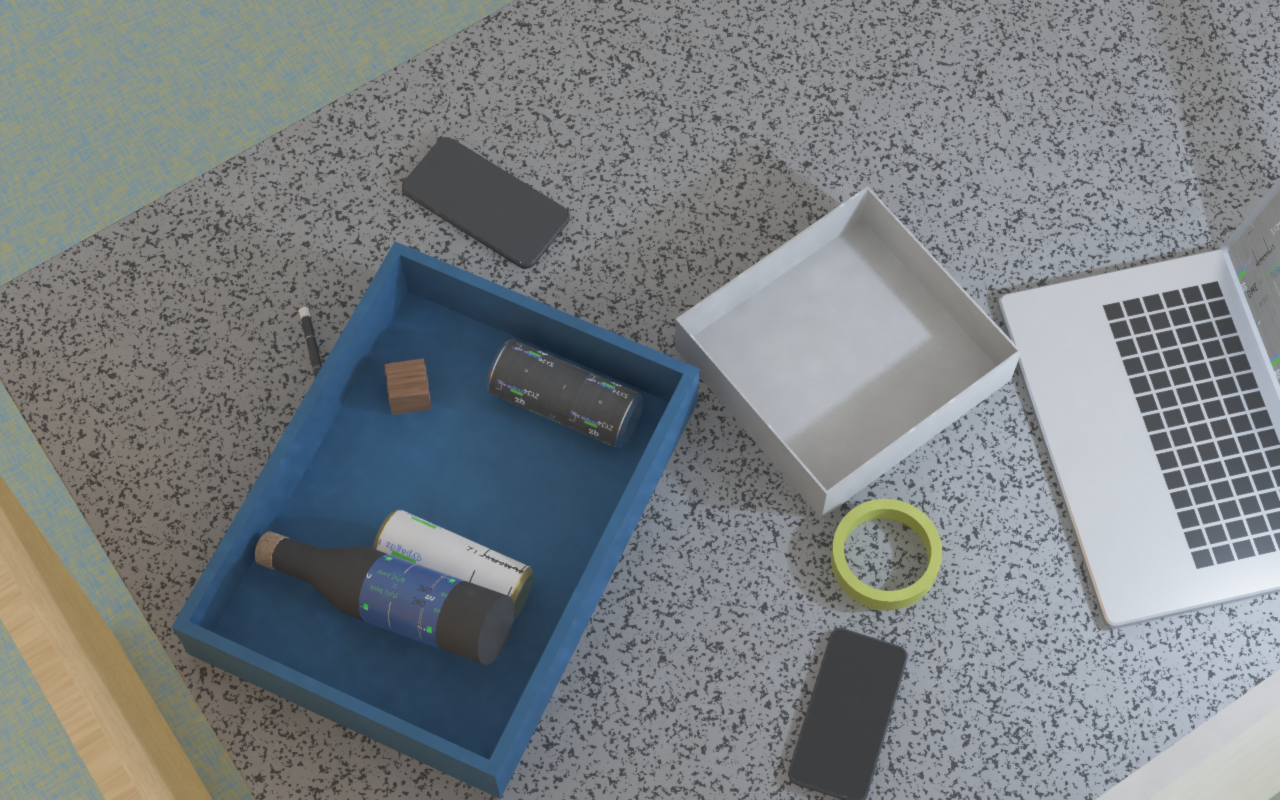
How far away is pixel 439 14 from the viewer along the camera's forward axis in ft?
10.42

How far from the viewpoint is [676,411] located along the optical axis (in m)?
1.87

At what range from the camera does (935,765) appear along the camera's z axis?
182.0 cm

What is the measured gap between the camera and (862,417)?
194.8 centimetres

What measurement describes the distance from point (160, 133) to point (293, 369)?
1.23 m

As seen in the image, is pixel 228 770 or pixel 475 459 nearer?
pixel 475 459

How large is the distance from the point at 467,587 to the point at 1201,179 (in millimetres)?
814

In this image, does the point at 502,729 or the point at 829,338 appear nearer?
the point at 502,729

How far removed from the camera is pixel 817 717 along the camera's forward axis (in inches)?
71.99

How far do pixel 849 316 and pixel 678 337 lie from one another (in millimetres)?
164

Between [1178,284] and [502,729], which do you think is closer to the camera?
[502,729]

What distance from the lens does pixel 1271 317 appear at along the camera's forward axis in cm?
194.0

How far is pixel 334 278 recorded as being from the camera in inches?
79.10

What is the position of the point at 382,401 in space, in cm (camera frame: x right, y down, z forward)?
(-23.3, 0.1, 195.5)

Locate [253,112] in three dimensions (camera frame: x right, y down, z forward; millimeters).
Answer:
(-556, -413, 3106)

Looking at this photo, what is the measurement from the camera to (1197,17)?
2.13 meters

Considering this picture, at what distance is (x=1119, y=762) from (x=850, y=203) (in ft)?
1.81

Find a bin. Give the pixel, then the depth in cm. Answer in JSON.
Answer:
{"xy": [845, 350], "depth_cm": 197.5}
